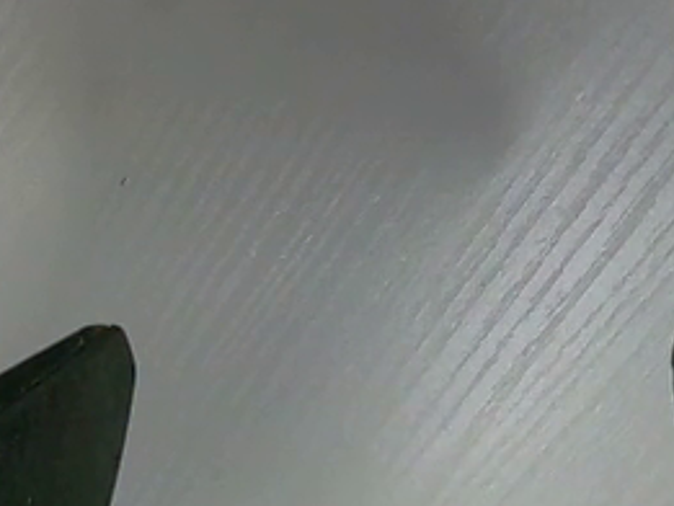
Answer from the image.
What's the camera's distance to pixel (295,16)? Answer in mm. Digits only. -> 178
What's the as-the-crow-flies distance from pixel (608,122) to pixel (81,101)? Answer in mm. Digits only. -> 97
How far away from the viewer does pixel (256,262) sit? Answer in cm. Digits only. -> 19.6
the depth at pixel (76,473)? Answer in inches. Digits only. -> 5.1
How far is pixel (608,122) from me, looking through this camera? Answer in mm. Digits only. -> 187
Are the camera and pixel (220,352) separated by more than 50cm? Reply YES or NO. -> NO
